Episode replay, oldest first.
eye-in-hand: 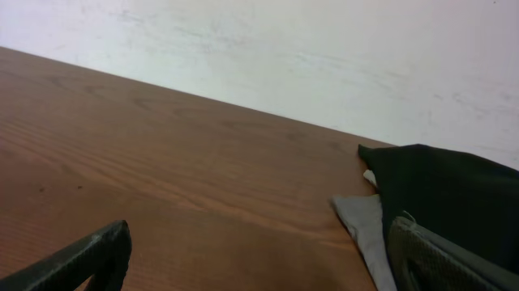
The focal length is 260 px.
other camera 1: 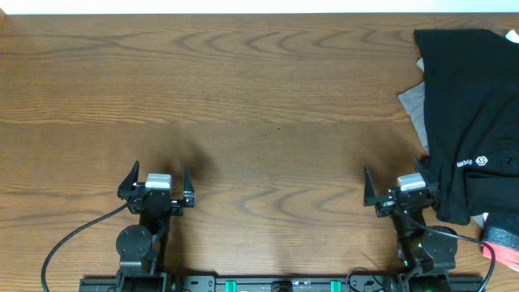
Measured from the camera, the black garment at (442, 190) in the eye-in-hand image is 381 millimetres away.
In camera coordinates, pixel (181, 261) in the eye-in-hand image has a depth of 261 millimetres.
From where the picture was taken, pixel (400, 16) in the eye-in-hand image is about 476 millimetres away.
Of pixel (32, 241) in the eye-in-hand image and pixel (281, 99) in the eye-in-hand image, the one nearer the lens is pixel (32, 241) in the eye-in-hand image.
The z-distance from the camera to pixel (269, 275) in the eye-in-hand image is 266 millimetres.
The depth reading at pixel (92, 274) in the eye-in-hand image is 76 millimetres.
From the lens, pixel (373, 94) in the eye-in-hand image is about 545 millimetres away.
